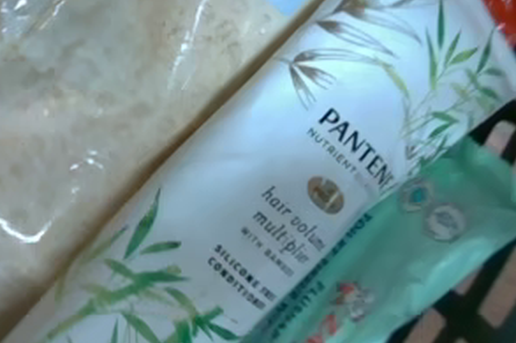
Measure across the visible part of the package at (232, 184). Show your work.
Physical size ≈ 5.2 cm
Edges: (187, 142), (315, 262)
Apparent size = sqrt((315 - 187)^2 + (262 - 142)^2) = 175 px
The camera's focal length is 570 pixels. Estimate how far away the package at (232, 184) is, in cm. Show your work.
Distance = focal length * physical size / apparent size = 570 * 5.2 / 175 = 16.9 cm
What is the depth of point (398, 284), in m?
0.188
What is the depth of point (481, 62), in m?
0.187
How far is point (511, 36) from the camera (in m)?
0.197
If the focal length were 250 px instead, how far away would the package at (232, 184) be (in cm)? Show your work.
Distance = focal length * physical size / apparent size = 250 * 5.2 / 175 = 7.4 cm
